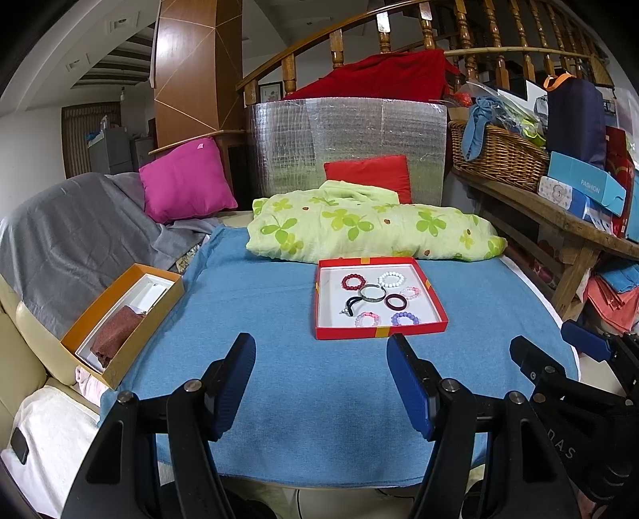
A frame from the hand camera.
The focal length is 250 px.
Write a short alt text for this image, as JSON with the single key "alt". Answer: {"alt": "Black robot arms in front of a blue cloth with a box of bracelets and a patterned pillow in a cluttered room"}
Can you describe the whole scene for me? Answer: A blue cloth covers a surface in a cluttered room, with a shallow red-edged box of bracelets and a green leaf-patterned pillow on it. Black robot arms reach in from the bottom and right. Around them are a magenta cushion, an open orange box, a wooden bench piled with things and a wooden stair railing.
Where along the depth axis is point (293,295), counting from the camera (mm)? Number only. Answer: 589
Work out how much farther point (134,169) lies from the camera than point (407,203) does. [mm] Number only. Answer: 2148
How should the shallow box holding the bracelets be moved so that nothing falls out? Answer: Keep it level and lift gently.
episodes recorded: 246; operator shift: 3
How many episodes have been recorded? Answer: 246 episodes
